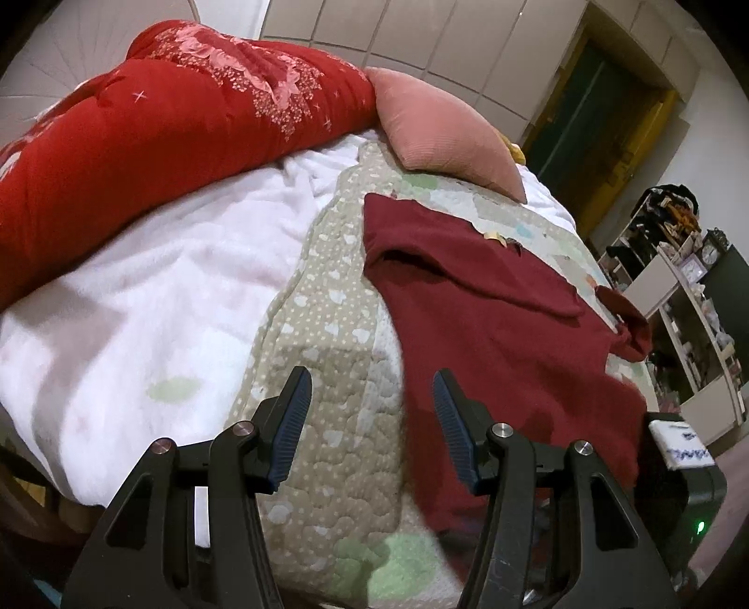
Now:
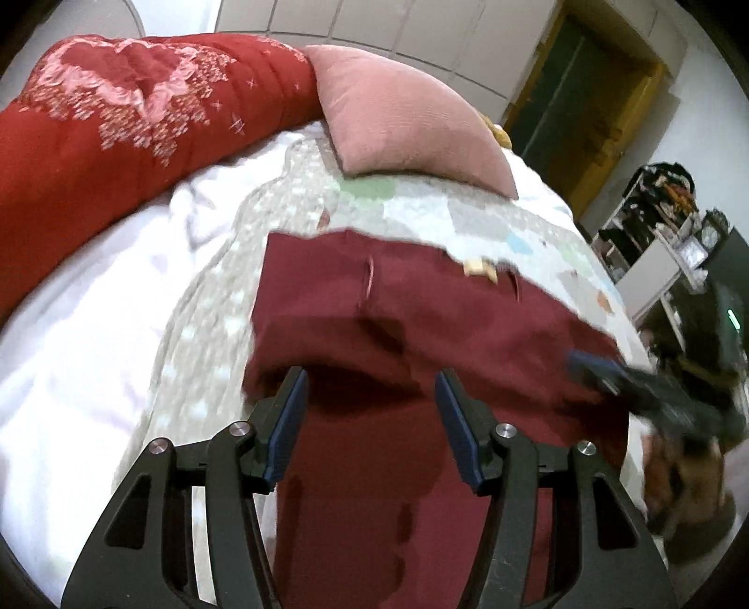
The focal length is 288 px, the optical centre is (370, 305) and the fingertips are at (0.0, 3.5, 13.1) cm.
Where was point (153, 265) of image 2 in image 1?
[283, 201]
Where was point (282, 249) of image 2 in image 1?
[378, 203]
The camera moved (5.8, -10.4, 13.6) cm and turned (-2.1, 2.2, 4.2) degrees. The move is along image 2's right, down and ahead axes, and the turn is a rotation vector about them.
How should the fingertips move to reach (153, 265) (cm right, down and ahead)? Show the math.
Match in image 1: (283, 201)
Lens distortion: too large to triangulate
Estimated depth ≈ 20.2 cm
Right of the camera ≈ -19.5 cm
Down from the camera ≈ -3.6 cm
Offset = (right, down, depth) - fingertips = (-19.5, -3.6, 20.2) - (0.0, 3.5, 13.1) = (-19.5, -7.1, 7.1) cm
If I closed now, would that point be between the fingertips? no
